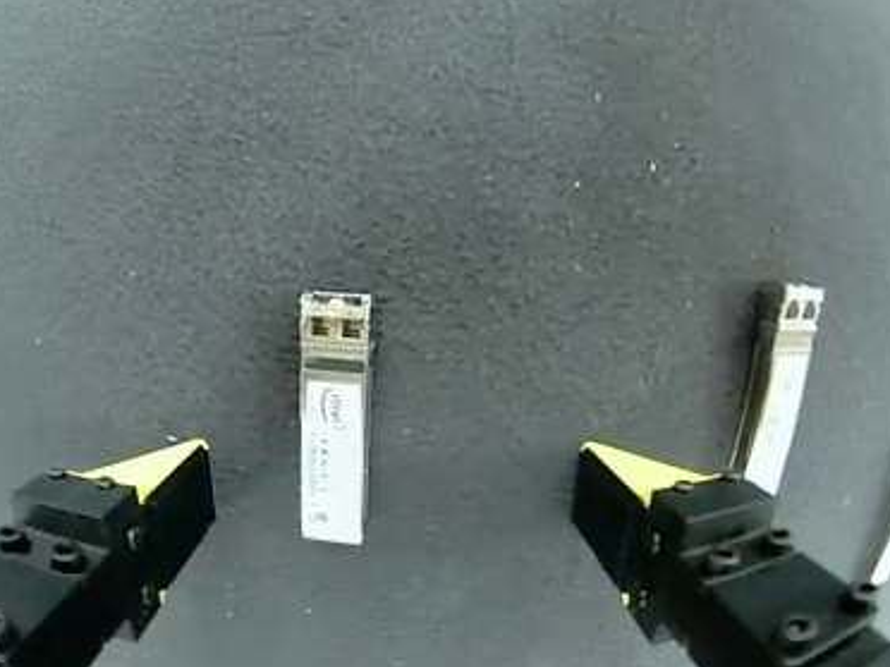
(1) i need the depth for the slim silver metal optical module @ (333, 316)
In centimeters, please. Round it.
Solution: 10 cm.
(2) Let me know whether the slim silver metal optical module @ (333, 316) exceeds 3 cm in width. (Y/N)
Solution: N.
